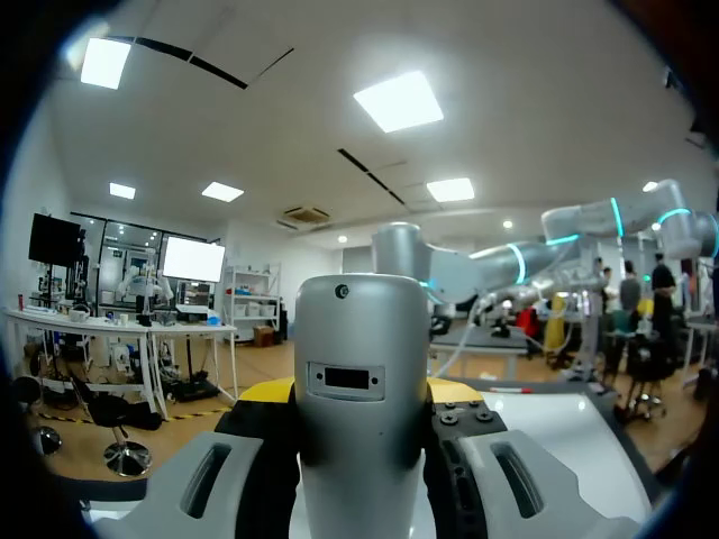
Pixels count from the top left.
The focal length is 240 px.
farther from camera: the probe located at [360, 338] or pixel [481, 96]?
pixel [481, 96]

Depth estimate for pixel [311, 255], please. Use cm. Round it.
585

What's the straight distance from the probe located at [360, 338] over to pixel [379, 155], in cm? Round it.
282

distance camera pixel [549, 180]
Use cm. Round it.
233

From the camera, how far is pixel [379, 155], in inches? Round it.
98

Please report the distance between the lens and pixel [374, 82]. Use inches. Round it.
55

